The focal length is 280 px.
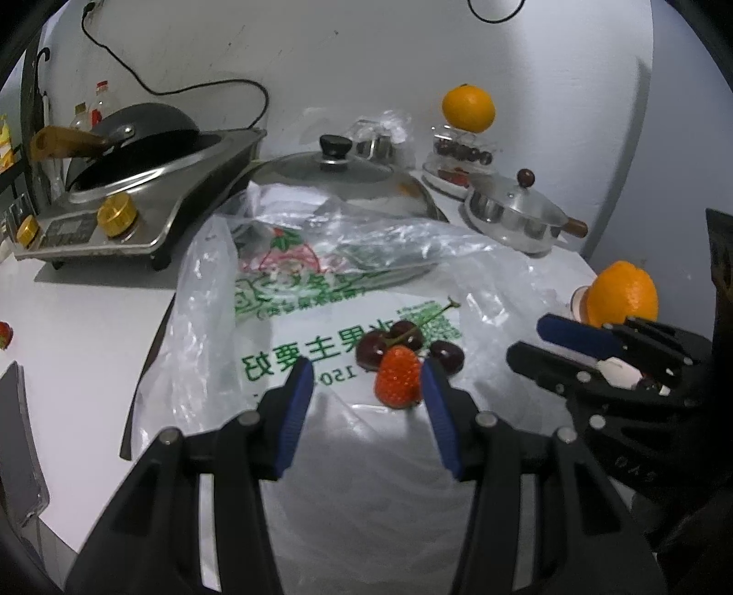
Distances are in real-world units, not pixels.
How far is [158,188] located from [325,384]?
25.6cm

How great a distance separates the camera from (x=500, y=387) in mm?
190

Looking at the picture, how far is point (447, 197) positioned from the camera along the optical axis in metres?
0.473

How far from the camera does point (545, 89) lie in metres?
0.424

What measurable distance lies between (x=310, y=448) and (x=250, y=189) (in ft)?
0.627

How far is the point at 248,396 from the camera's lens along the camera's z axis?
0.542 ft

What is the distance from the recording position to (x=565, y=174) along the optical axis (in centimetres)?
57.2

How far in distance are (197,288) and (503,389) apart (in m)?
0.219

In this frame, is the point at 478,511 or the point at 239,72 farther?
the point at 239,72

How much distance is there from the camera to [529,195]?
35.0 cm

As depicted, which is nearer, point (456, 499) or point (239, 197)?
point (456, 499)

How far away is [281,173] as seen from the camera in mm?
294

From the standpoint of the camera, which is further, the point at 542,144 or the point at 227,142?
the point at 542,144

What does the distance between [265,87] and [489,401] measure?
649mm

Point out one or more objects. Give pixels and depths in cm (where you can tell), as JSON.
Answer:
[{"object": "cherries", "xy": [403, 341]}, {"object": "strawberry", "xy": [397, 376], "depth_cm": 15.9}, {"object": "plastic bag", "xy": [321, 293], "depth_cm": 23.5}]

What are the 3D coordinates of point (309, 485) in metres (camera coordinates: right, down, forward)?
(-0.031, 0.105, 0.128)

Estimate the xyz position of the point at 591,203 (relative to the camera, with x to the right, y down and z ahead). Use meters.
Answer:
(0.694, -0.285, 0.620)

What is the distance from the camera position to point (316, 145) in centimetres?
54.2
